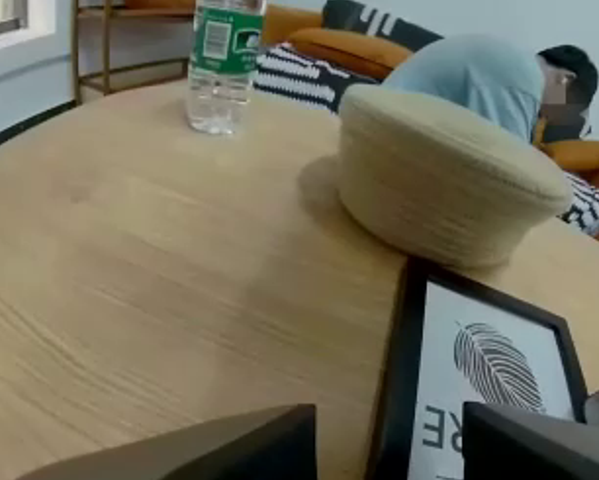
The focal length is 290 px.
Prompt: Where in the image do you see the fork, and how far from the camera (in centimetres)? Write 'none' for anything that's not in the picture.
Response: none

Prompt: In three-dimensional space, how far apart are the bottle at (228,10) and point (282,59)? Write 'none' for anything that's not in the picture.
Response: 102.9 centimetres

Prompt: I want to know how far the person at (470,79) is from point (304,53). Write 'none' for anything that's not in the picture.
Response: 74.3 centimetres

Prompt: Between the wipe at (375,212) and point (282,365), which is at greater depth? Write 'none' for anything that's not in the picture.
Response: none

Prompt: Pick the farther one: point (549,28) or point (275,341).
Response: point (549,28)

